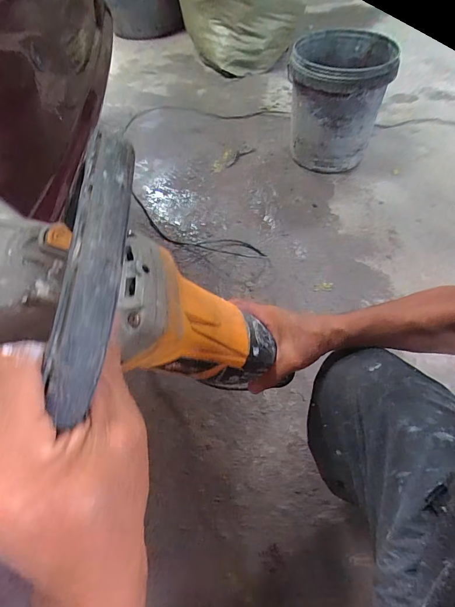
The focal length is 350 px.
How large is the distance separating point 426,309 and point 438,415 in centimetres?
12.5

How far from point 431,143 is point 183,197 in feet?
2.978

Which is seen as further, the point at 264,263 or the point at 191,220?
the point at 191,220

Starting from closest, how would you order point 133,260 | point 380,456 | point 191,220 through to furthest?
point 133,260 < point 380,456 < point 191,220

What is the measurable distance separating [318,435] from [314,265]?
58.4cm

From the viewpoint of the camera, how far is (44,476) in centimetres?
12.8

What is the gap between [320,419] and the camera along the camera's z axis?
17.25 inches

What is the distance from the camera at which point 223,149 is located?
128.0cm

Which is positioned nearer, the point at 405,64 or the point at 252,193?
the point at 252,193

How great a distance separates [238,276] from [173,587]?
659 mm

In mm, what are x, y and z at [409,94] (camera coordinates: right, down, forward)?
(720, -826, 1395)

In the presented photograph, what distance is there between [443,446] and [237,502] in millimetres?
416

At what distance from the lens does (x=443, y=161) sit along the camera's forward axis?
118.2 centimetres

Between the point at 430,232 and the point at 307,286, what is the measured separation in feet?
1.296

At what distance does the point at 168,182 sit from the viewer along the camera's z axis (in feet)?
3.835

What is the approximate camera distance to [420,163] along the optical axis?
3.887ft

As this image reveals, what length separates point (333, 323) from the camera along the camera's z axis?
1.384 feet

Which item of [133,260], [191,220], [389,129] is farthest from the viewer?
[389,129]

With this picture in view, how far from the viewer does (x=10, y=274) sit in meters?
0.188

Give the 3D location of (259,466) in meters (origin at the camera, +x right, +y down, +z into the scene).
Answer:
(0.062, 0.318, 0.689)

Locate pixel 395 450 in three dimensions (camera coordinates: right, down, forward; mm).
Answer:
(180, 157, 377)

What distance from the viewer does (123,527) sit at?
0.154 metres

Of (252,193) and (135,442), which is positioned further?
(252,193)
